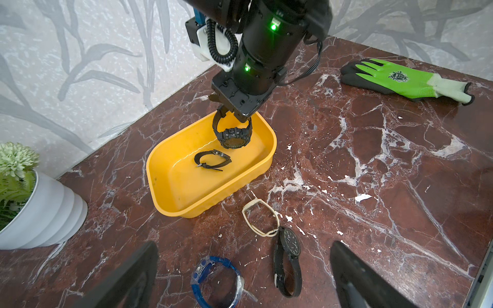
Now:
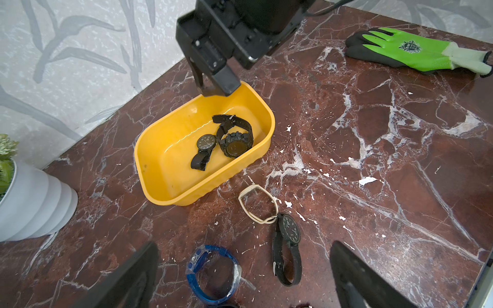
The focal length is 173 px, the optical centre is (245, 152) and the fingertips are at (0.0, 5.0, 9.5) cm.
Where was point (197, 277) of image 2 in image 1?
[201, 288]
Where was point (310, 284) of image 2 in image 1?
[310, 297]
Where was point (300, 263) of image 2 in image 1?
[300, 276]
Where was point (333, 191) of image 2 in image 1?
[331, 207]
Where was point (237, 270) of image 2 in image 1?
[239, 281]
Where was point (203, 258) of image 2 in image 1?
[207, 269]
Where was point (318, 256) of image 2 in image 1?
[317, 269]
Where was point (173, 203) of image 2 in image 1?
[180, 215]
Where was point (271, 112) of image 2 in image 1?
[272, 131]
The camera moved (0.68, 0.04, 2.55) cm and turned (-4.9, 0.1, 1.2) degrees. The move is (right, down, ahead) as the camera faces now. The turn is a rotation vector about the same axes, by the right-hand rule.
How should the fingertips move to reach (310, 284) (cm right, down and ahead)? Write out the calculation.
In image 1: (310, 297)
Lens distortion: small
Corrected for the turn = (310, 297) rotated by (4.9, -0.1, -1.2) degrees = (308, 272)
Parallax in y = 272 - 284 = -12 px
Pixels from centre = 272 - 152 = 120 px
Depth = (focal length × move down - pixels from centre × move ahead) / parallax = (173 × 0.04 - 120 × 2.55) / (-12) = (6.92 - 306) / (-12) = -299.08 / (-12) = 24.9 cm
Right of the camera ≈ 9.4 cm
Down from the camera ≈ 17.8 cm
Offset = (right, down, depth) - fingertips = (9.4, 17.8, 24.9) - (0.0, 5.0, 9.5) = (9.4, 12.8, 15.4) cm
Between the fingers? no
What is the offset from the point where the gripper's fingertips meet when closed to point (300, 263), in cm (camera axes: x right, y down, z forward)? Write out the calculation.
In image 1: (300, 276)
Lens distortion: small
Corrected for the turn = (300, 276) rotated by (4.9, -0.1, -1.2) degrees = (299, 254)
Parallax in y = 254 - 263 = -9 px, too small to triangulate
Depth by eye ≈ 23.7 cm
Right of the camera ≈ 7.5 cm
Down from the camera ≈ 14.3 cm
Offset = (right, down, depth) - fingertips = (7.5, 14.3, 23.7) - (0.0, 5.0, 9.5) = (7.5, 9.3, 14.2) cm
Between the fingers? no
